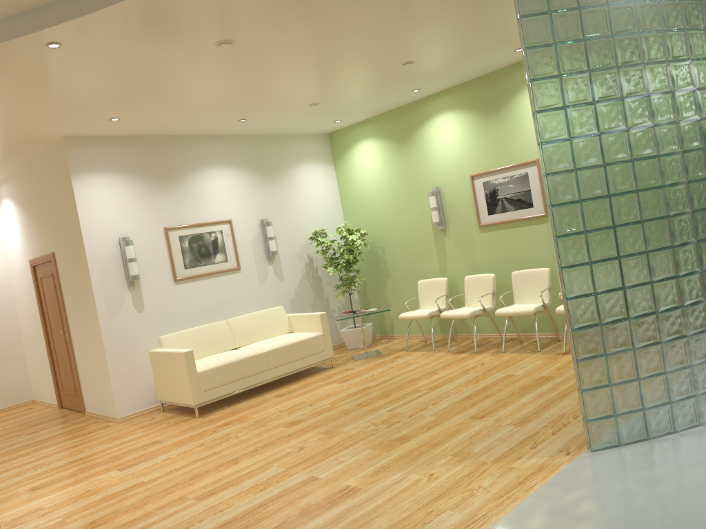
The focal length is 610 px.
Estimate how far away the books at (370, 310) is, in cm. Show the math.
Opposite edges: (355, 313), (382, 308)
True size ≈ 38.6 cm
Size in the image = sqrt((382 - 355)^2 + (313 - 308)^2) = 27 px
Depth = focal length * true size / size in the image = 610 * 38.6 / 27 = 872.1 cm
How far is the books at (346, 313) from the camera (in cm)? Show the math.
Opposite edges: (335, 317), (360, 310)
True size ≈ 34.9 cm
Size in the image = sqrt((360 - 335)^2 + (317 - 310)^2) = 26 px
Depth = focal length * true size / size in the image = 610 * 34.9 / 26 = 818.8 cm
